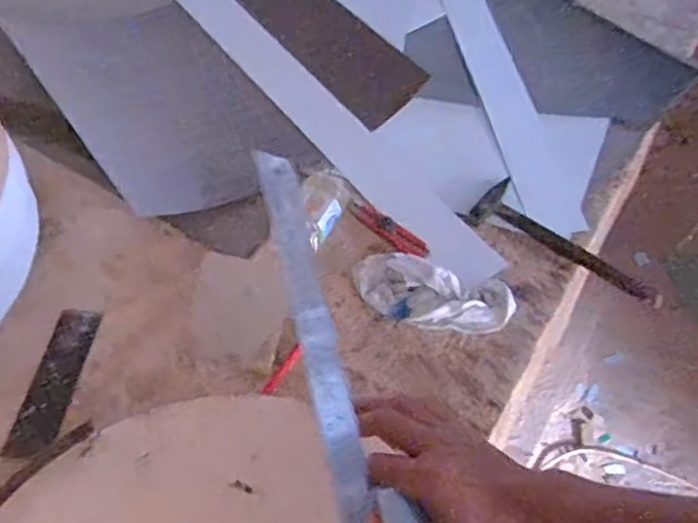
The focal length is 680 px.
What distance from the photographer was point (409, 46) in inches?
46.27

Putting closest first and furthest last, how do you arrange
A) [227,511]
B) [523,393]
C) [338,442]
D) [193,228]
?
[338,442] < [227,511] < [193,228] < [523,393]

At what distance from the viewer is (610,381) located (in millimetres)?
1535

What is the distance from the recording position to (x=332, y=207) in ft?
2.931

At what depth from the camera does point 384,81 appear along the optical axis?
116.8 centimetres

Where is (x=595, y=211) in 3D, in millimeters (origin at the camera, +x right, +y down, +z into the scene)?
(354, -72, 942)

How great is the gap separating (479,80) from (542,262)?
1.201ft

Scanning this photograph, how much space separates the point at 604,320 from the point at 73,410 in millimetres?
1157

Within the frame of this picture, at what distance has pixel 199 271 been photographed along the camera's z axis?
0.879 metres

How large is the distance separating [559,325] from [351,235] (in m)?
0.827

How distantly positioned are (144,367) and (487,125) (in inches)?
24.98

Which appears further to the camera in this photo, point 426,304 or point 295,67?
point 295,67

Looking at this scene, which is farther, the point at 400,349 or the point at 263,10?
the point at 263,10

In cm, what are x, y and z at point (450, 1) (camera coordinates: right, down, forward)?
(18.1, -45.5, 119.6)

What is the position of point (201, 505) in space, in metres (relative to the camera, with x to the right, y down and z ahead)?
(-0.140, 0.235, 0.655)

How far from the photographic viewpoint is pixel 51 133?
1.021 meters

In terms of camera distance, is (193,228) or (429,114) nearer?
(193,228)

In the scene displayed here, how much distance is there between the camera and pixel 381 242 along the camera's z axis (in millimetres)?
880

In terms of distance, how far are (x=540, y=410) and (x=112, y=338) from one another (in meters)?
1.022

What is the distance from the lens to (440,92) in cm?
112.4

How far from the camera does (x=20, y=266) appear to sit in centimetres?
87.0

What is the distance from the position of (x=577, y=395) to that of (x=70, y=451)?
1.192 meters

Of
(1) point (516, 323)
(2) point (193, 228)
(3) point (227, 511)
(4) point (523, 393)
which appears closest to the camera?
(3) point (227, 511)
